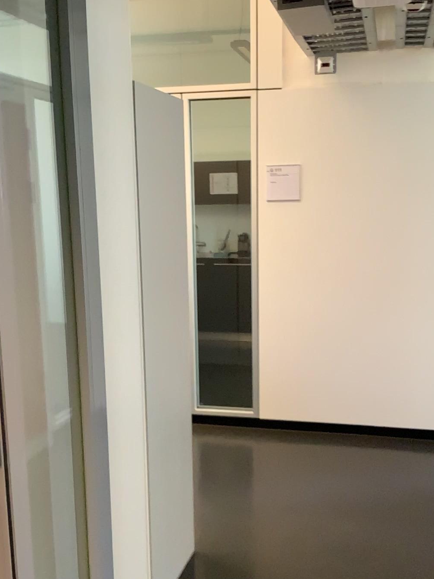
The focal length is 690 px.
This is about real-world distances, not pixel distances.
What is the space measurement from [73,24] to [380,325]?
3.09 metres

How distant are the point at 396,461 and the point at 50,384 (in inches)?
109

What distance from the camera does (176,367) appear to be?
2645mm

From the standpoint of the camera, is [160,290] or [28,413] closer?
[28,413]

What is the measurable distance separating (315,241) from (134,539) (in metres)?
2.49

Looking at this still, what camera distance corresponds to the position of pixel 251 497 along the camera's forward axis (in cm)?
347

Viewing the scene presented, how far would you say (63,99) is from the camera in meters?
1.67

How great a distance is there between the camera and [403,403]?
14.1 ft

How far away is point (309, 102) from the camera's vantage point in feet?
13.8

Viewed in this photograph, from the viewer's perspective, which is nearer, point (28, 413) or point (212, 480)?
point (28, 413)

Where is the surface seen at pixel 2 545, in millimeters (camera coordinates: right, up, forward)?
(-433, -516, 1371)

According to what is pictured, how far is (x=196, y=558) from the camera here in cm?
289

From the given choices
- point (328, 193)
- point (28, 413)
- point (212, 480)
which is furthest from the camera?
point (328, 193)

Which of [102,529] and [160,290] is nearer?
[102,529]

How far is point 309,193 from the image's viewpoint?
14.0ft

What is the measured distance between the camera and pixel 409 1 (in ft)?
9.04

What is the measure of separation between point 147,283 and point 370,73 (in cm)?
233

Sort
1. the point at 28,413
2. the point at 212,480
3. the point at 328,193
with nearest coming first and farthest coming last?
the point at 28,413
the point at 212,480
the point at 328,193

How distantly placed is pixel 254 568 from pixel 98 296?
1.63 m

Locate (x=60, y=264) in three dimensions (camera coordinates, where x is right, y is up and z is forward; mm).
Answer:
(-398, 63, 1760)

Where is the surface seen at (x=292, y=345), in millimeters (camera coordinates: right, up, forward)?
(492, -360, 4425)

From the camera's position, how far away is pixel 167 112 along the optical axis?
2.51 m

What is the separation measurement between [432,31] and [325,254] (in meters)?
1.44
